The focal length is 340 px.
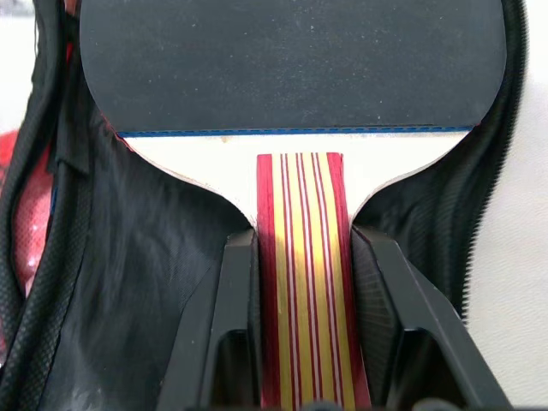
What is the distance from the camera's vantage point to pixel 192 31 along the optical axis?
0.115m

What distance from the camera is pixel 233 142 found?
106 mm

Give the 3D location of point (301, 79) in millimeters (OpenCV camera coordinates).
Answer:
(11, -42, 112)

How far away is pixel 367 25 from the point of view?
117mm

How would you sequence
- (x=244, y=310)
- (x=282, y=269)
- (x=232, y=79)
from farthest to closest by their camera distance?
(x=232, y=79), (x=282, y=269), (x=244, y=310)

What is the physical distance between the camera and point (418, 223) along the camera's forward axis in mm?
125

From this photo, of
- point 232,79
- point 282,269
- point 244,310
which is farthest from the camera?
point 232,79

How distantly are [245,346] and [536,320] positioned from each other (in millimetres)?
121

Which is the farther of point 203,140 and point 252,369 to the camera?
point 203,140

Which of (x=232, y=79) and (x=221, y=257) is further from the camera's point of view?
(x=232, y=79)

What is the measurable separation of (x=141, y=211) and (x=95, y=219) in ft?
0.062

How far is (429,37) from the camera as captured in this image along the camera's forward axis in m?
0.117

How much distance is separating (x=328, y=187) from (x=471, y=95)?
0.064 meters

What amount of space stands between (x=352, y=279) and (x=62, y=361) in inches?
3.89

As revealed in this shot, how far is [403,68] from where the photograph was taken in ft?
0.375

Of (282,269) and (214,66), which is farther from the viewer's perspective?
(214,66)

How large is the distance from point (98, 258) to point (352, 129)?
10.1 centimetres

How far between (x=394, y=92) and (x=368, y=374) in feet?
0.286

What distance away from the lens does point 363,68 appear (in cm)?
11.4

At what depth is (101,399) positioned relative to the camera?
0.350ft

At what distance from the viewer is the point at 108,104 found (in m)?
0.111

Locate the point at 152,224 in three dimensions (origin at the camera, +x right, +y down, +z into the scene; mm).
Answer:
(-44, 7, 127)

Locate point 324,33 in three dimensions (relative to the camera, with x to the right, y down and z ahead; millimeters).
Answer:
(19, -59, 116)
